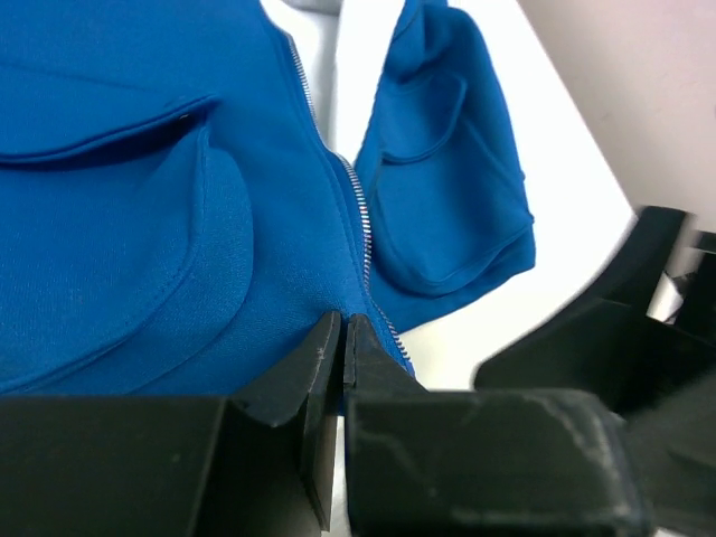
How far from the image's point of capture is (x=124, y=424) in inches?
1.28

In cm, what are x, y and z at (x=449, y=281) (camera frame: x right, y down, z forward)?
(6.8, 0.5, 34.0)

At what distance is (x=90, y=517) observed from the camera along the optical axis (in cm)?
2.9

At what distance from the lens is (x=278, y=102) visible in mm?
214

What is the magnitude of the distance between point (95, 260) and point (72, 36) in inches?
5.47

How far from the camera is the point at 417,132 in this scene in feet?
1.279

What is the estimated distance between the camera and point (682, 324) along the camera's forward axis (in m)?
0.183

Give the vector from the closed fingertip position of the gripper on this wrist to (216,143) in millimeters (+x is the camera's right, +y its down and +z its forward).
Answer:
(-61, -77, 51)

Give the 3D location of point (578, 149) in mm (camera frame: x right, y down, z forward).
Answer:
(290, -167, 577)

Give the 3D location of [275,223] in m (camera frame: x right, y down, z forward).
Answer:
(-0.032, -0.019, 0.165)

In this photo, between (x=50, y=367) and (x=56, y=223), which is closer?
(x=50, y=367)

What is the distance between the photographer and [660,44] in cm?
59.3

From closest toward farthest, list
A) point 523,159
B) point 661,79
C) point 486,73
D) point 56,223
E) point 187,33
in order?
point 56,223 → point 187,33 → point 486,73 → point 523,159 → point 661,79

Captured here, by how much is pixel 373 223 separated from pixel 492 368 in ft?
0.505

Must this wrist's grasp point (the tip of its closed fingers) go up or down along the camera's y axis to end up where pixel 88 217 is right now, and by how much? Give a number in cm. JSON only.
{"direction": "up", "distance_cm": 4.1}

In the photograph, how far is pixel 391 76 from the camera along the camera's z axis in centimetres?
39.2

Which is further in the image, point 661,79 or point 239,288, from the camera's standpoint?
point 661,79

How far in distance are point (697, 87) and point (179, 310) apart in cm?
71.8

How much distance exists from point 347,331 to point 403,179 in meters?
0.258

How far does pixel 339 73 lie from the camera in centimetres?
30.5

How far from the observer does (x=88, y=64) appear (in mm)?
223

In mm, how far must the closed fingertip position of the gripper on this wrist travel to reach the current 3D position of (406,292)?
177

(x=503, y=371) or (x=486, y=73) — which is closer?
(x=503, y=371)

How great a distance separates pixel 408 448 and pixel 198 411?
16mm

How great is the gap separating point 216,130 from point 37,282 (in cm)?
9.9

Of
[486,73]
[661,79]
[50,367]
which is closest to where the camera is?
[50,367]

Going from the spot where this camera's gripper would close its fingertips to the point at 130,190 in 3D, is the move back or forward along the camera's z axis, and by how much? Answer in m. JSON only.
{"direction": "forward", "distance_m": 0.046}
